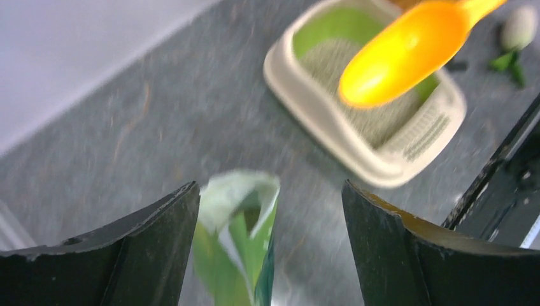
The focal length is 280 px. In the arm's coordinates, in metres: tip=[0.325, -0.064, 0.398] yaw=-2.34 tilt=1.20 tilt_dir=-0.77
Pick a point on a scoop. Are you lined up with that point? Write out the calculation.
Scoop: at (419, 43)
Going straight down, the gripper lands at: (269, 218)
Gap right in the image: about 0.135 m
Gap up in the image: about 0.145 m
Image right, in the arm's axes = (cos(yaw), sin(yaw)) = (cos(-2.34), sin(-2.34)) = (-0.696, -0.718)
Image up, in the arm's axes = (-sin(yaw), cos(yaw)) = (0.718, -0.696)
Move = gap right * image right + gap up * image up = 0.135 * (-0.696, -0.718) + 0.145 * (0.718, -0.696) = (0.010, -0.198) m
Target = tip + move = (0.325, -0.064) + (0.010, -0.198) = (0.335, -0.262) m
Distance to move = sqrt(0.010^2 + (-0.198)^2) = 0.198 m
Lined up (within 0.02 m)? 0.198 >= 0.02, so no
